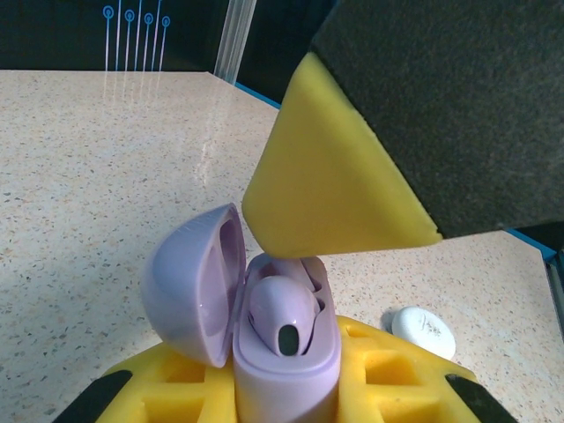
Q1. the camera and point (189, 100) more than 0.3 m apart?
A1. yes

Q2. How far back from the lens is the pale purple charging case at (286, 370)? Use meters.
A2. 0.056 m or so.

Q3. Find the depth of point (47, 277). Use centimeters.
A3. Estimated at 21.7 cm.

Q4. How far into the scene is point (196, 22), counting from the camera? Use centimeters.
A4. 65.5 cm.

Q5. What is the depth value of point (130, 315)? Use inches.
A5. I'd estimate 8.5 in.

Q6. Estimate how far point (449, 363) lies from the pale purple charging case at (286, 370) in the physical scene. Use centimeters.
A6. The distance is about 3.2 cm.

